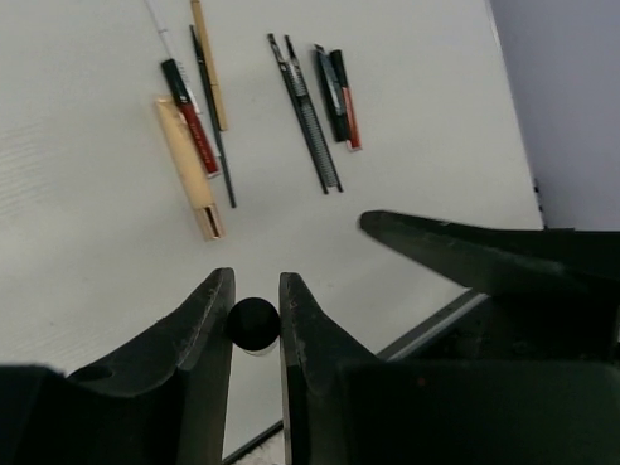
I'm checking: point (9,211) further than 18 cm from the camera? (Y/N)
Y
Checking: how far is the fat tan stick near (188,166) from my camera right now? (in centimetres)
~40 cm
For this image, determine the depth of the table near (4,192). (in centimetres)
~33 cm
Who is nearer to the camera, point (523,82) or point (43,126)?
point (43,126)
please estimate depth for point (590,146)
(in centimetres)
~68 cm
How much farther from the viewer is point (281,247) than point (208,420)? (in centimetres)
~37 cm
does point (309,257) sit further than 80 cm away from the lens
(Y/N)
N
